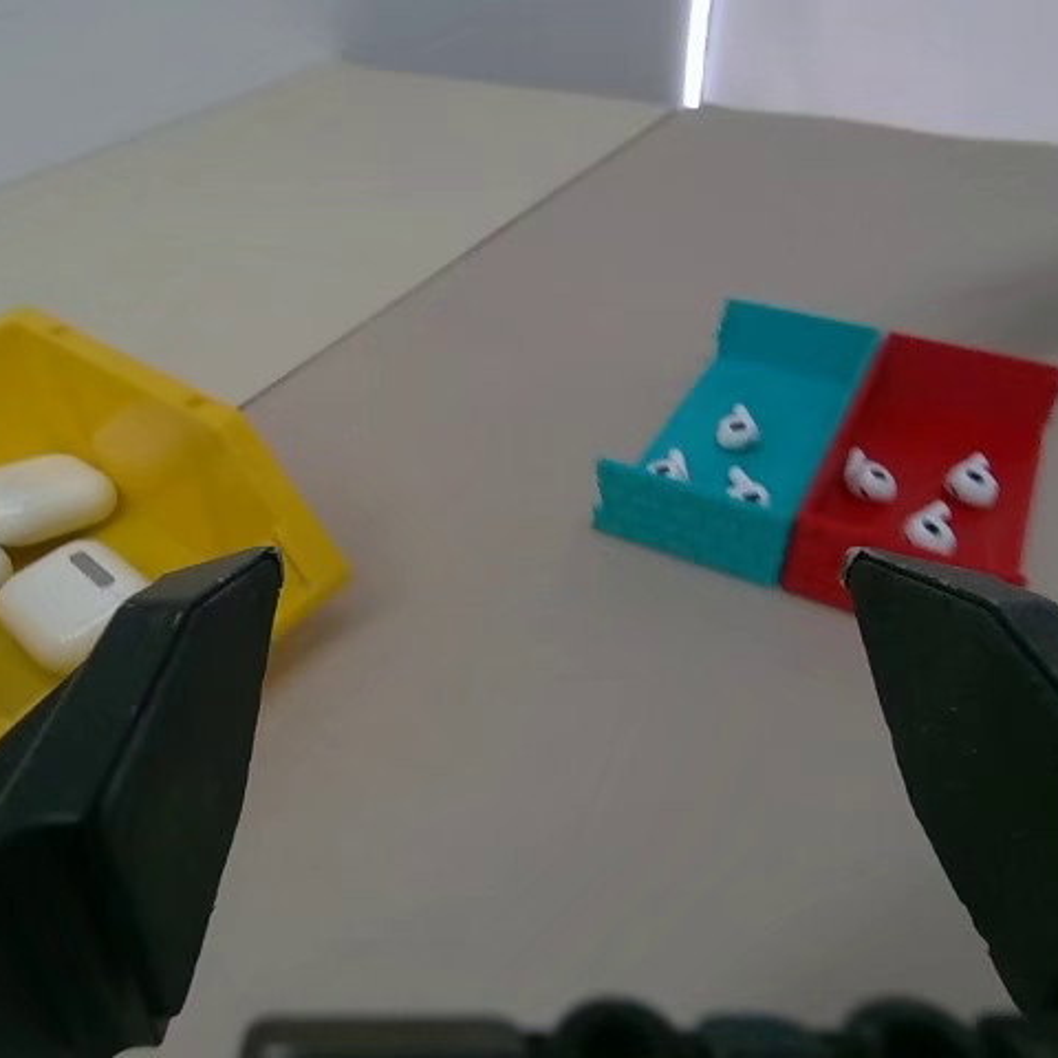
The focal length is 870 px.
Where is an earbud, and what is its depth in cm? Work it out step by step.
Location: (867, 479)
Opposite edges: (847, 465), (893, 497)
Size in the image = √((893 - 847)² + (497 - 465)²) = 56 px
True size ≈ 2.1 cm
Depth = focal length × true size / size in the image = 870 × 2.1 / 56 = 32.6 cm
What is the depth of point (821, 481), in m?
0.315
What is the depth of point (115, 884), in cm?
6.1
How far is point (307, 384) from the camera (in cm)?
42.9
